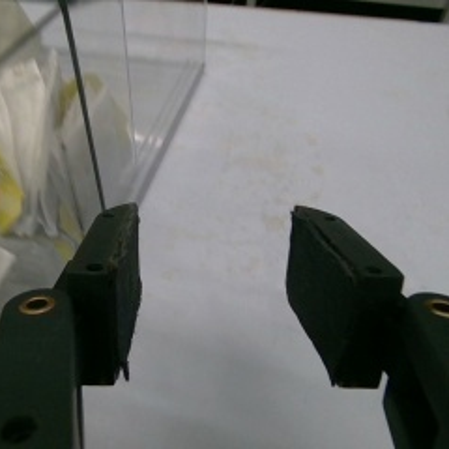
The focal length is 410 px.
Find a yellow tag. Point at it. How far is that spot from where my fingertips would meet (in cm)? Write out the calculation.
Where the fingertips would meet: at (212, 255), depth ≈ 11.2 cm
Yellow tag: at (6, 195), depth ≈ 12.7 cm
Ahead = object depth - fingertip depth = 12.7 - 11.2 = 1.5 cm
Right of the fingertips ≈ -6.4 cm
Down from the fingertips ≈ -1.8 cm
Straight-line distance = √(ahead² + right² + down²) = √(1.5² + (-6.4)² + (-1.8)²) = 6.8 cm
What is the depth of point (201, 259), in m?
0.184
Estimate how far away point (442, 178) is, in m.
0.220
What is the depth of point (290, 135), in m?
0.247
